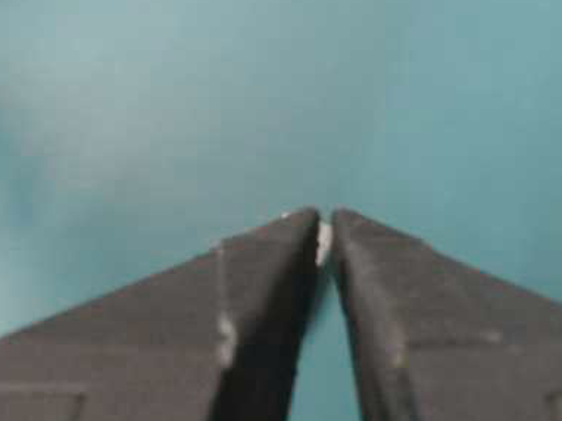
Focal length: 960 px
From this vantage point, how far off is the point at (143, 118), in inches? 11.2 inches or so.
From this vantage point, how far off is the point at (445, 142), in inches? 10.9 inches or so.
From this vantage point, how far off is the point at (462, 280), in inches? 4.2 inches or so.
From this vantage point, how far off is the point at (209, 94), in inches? 11.4 inches or so.
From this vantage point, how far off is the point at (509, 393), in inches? 3.1 inches or so.
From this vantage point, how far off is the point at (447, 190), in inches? 10.4 inches or so.
